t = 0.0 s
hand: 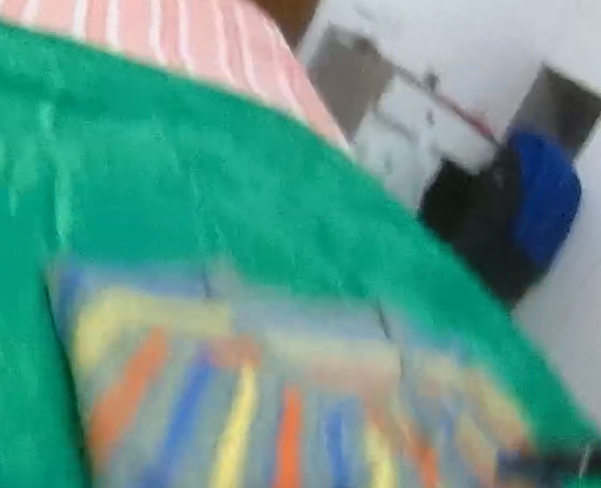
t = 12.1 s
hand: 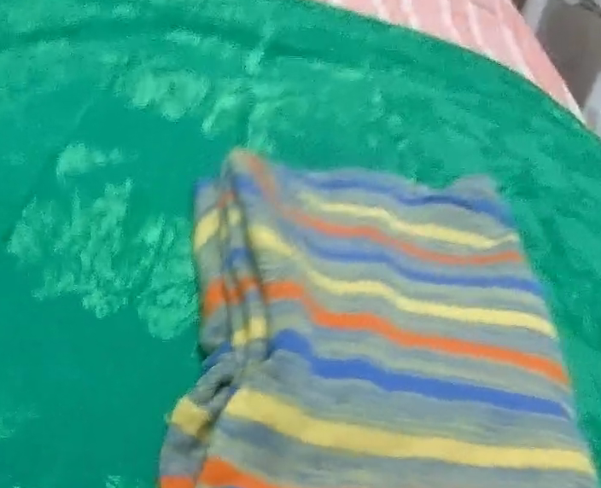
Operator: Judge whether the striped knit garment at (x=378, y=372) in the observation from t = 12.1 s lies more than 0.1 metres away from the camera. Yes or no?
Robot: yes
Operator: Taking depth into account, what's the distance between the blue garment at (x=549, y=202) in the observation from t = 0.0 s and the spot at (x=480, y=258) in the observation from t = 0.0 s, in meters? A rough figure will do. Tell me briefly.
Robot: Around 0.4 metres, point to point.
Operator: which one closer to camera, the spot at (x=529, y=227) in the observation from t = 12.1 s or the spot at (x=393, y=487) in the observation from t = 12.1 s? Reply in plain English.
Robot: The spot at (x=393, y=487) in the observation from t = 12.1 s, it seems.
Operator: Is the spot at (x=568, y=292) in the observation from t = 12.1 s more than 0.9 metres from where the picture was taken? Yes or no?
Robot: no
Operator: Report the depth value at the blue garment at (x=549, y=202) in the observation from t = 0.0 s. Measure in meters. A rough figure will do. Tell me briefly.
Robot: Maybe 2.0 metres.
